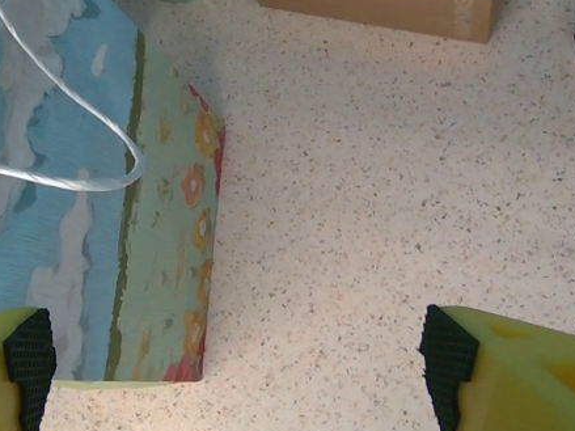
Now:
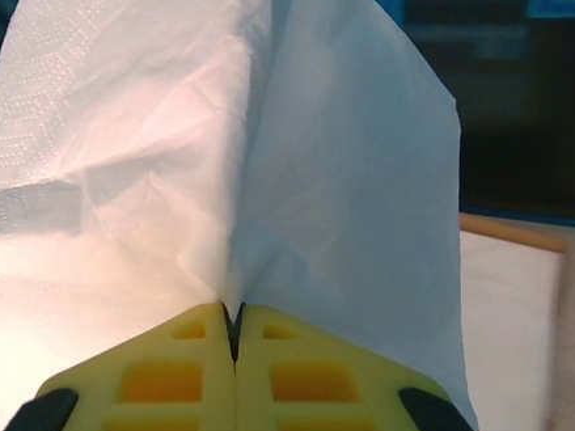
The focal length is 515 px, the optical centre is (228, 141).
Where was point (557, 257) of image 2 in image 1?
out of view
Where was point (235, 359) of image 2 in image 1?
on the gripper
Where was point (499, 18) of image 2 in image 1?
out of view
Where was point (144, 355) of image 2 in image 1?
on the gripper
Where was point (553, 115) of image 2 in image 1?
out of view
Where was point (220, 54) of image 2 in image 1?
out of view
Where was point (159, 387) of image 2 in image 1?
on the gripper
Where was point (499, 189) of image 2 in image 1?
out of view
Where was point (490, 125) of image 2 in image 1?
out of view
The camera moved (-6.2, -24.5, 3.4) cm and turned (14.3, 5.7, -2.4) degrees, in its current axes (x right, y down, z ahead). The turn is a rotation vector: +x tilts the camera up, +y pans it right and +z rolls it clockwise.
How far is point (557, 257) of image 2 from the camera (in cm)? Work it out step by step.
In image 1: out of view, so can't triangulate
Depth by eye: about 44.7 cm
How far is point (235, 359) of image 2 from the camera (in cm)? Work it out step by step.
In image 1: it moves with the camera, so can't triangulate
Depth by eye: about 7.1 cm
